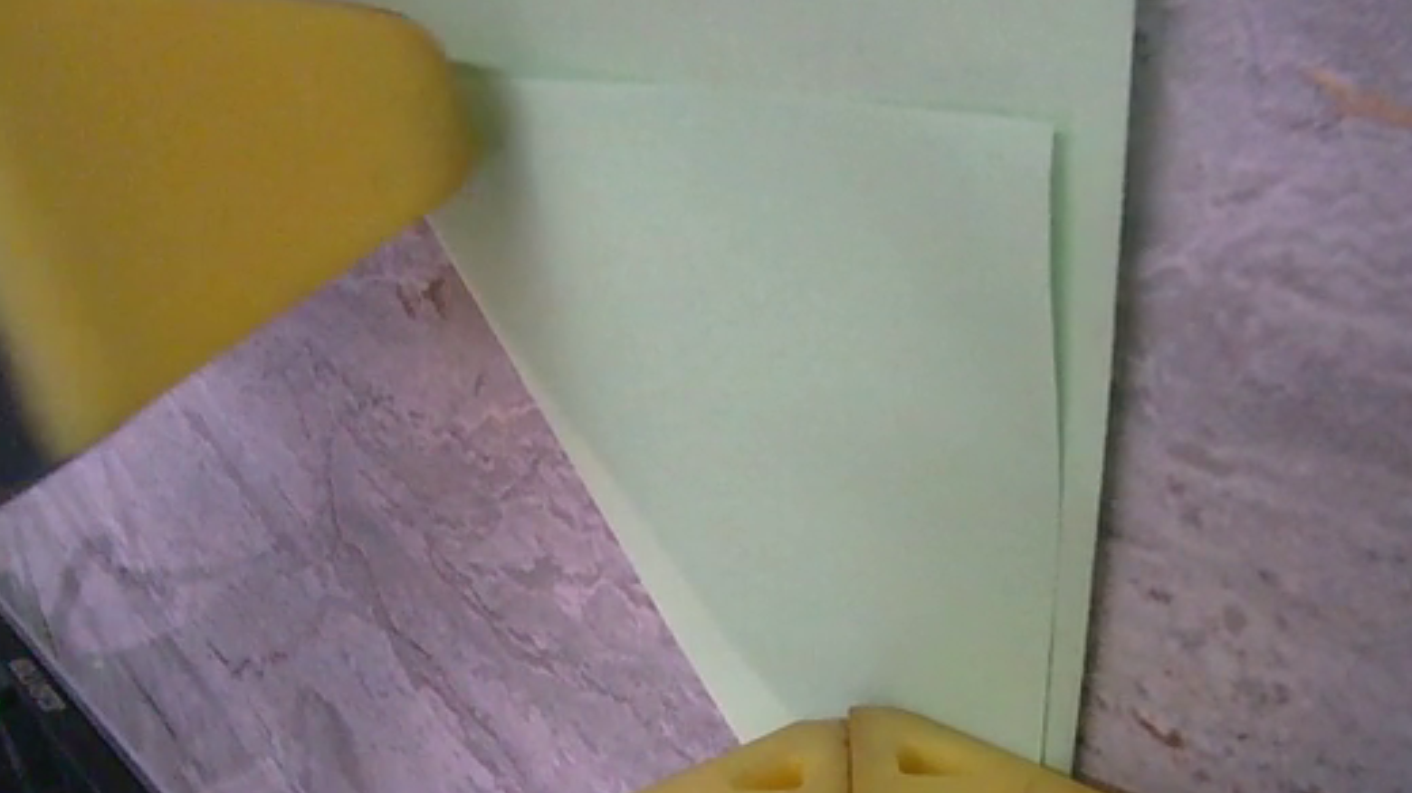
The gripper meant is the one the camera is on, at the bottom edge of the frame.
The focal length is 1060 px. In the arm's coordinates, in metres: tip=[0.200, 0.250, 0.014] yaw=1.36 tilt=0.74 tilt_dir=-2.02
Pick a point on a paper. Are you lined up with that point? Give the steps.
Paper: pixel (783, 340)
Where the gripper would land if lowered straight down: (868, 756)
Gap right in the image ≈ -0.006 m
Gap up in the image ≈ 0.039 m
Image right, in the arm's axes = (cos(yaw), sin(yaw)) = (cos(1.36), sin(1.36)) = (0.209, 0.978)
Image up, in the arm's axes = (-sin(yaw), cos(yaw)) = (-0.978, 0.209)
Move = gap right × image right + gap up × image up = -0.006 × (0.209, 0.978) + 0.039 × (-0.978, 0.209) = (-0.039, 0.002) m
Target = tip + move = (0.200, 0.250) + (-0.039, 0.002) = (0.161, 0.252) m
Length of the move = √((-0.039)² + 0.002²) = 0.039 m
Lined up (within 0.02 m)? 0.039 ≥ 0.02, so no
